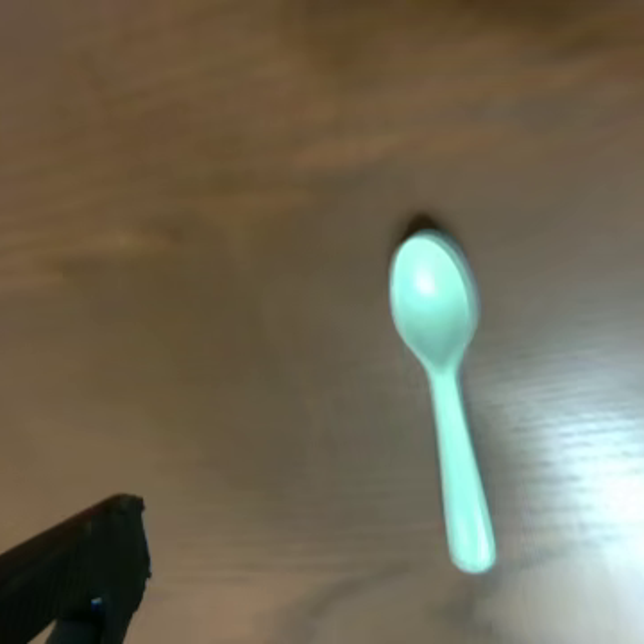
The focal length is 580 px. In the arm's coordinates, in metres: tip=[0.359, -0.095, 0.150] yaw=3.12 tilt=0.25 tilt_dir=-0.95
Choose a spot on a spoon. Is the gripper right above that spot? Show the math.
Spoon: at (432, 279)
Spot straight below the gripper: (463, 314)
Error right in the picture ~ -0.012 m
Error up in the picture ~ 0.014 m
Picture right, in the arm's axes = (cos(yaw), sin(yaw)) = (cos(3.12), sin(3.12)) = (-1.000, 0.022)
Picture up, in the arm's axes = (-sin(yaw), cos(yaw)) = (-0.022, -1.000)
Move = error right * picture right + error up * picture up = -0.012 * (-1.000, 0.022) + 0.014 * (-0.022, -1.000) = (0.012, -0.014) m
New position = tip + move = (0.359, -0.095) + (0.012, -0.014) = (0.371, -0.109) m
Distance to move = sqrt(0.012**2 + (-0.014)**2) = 0.018 m
Lined up (within 0.02 m)? 0.018 < 0.02, so yes
